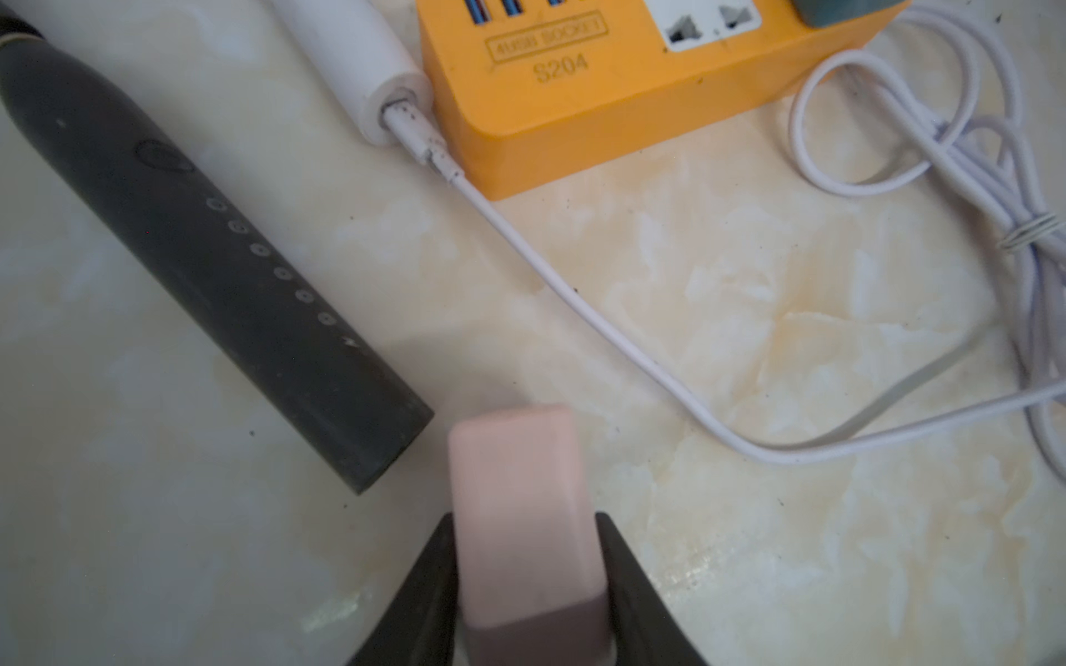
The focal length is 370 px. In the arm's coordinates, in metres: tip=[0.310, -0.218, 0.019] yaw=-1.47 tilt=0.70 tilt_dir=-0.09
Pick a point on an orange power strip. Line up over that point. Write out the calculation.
Orange power strip: pixel (576, 99)
Spot straight below the gripper: (528, 536)
Gap right in the image ≈ 0.009 m
Gap up in the image ≈ 0.103 m
Image right, in the arm's axes = (cos(yaw), sin(yaw)) = (cos(-1.47), sin(-1.47)) = (0.101, -0.995)
Image up, in the arm's axes = (-sin(yaw), cos(yaw)) = (0.995, 0.101)
Move = gap right × image right + gap up × image up = 0.009 × (0.101, -0.995) + 0.103 × (0.995, 0.101) = (0.103, 0.001) m
Goal = tip + move = (0.310, -0.218) + (0.103, 0.001) = (0.413, -0.217) m
Length of the move = √(0.103² + 0.001²) = 0.103 m
Lined up already (within 0.02 m)? 0.103 ≥ 0.02, so no
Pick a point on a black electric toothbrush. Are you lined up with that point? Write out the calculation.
Black electric toothbrush: pixel (202, 243)
Spot straight below the gripper: (528, 536)
Gap right in the image ≈ -0.077 m
Gap up in the image ≈ 0.065 m
Image right, in the arm's axes = (cos(yaw), sin(yaw)) = (cos(-1.47), sin(-1.47)) = (0.101, -0.995)
Image up, in the arm's axes = (-sin(yaw), cos(yaw)) = (0.995, 0.101)
Move = gap right × image right + gap up × image up = -0.077 × (0.101, -0.995) + 0.065 × (0.995, 0.101) = (0.057, 0.083) m
Goal = tip + move = (0.310, -0.218) + (0.057, 0.083) = (0.367, -0.135) m
Length of the move = √(0.057² + 0.083²) = 0.101 m
Lined up (within 0.02 m)? 0.101 ≥ 0.02, so no
